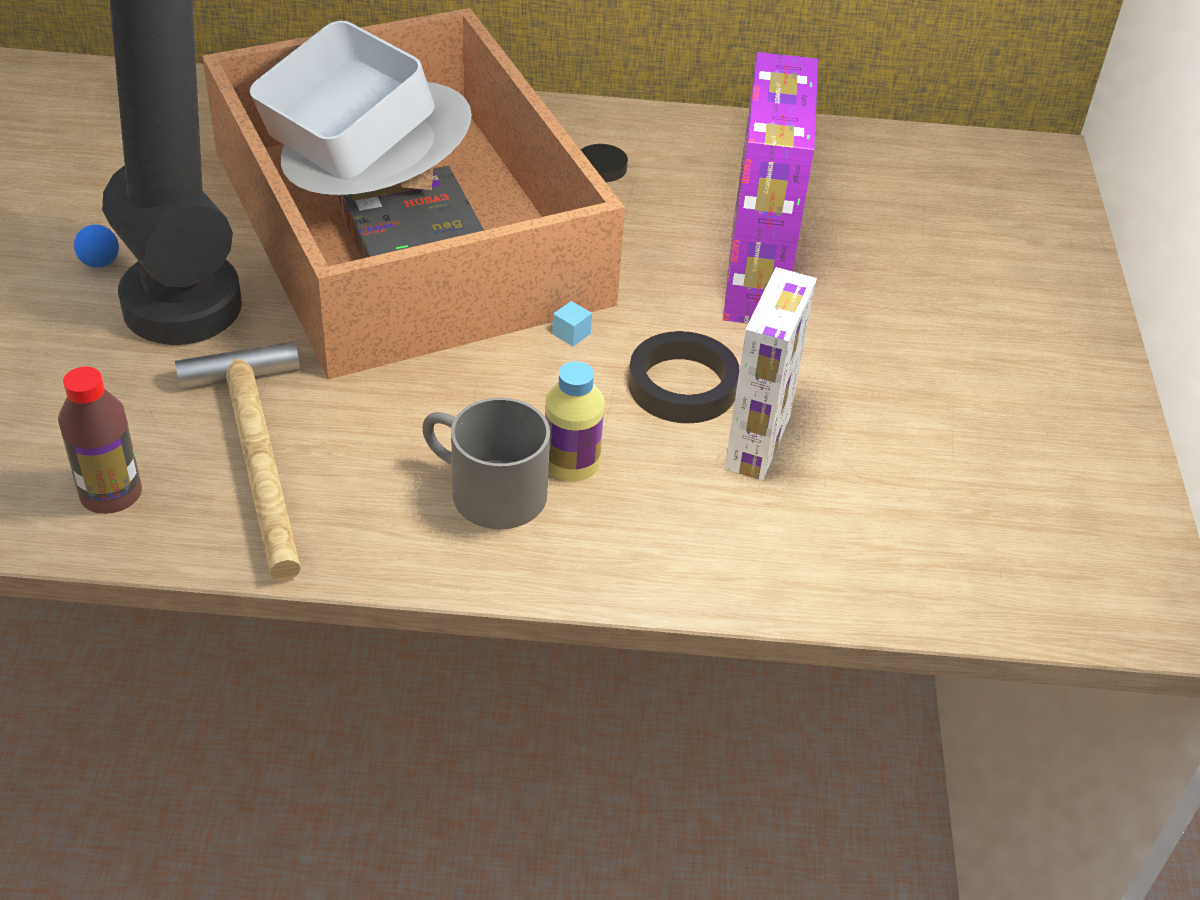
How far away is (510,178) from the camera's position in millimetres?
1673

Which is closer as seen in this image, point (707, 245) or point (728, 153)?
point (707, 245)

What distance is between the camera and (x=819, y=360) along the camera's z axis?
58.59 inches

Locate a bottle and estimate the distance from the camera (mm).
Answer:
(98, 444), 1243 mm

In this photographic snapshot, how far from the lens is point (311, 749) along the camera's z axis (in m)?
2.204

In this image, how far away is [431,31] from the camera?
5.521 feet

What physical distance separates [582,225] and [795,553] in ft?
1.233

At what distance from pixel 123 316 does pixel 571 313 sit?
42.9 cm

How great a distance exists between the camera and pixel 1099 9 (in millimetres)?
1738

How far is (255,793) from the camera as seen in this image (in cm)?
214.7

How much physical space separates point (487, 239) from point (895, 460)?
42.4 cm

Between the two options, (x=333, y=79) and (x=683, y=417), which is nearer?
(x=683, y=417)

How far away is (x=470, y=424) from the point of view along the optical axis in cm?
131.7

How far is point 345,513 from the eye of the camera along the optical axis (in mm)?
1313

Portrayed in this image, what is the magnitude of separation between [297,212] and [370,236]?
0.132 metres

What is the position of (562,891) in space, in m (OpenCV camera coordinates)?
(-0.051, 0.596, 2.064)

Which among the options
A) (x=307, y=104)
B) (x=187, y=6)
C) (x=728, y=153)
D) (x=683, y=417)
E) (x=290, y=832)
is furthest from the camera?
(x=290, y=832)

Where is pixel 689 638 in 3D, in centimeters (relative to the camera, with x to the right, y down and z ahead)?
(7.3, 15.4, 124.5)
